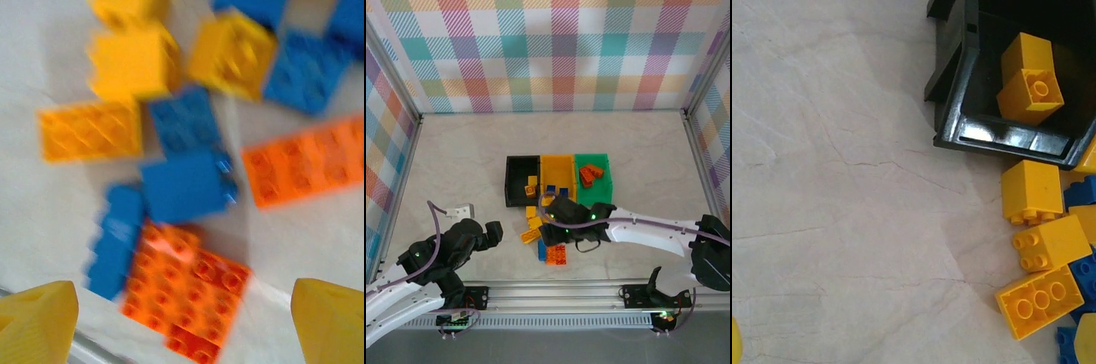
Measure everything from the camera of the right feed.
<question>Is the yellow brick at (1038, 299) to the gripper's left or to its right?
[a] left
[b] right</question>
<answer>b</answer>
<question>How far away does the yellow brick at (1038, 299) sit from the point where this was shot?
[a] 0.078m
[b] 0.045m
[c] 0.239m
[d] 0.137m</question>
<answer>c</answer>
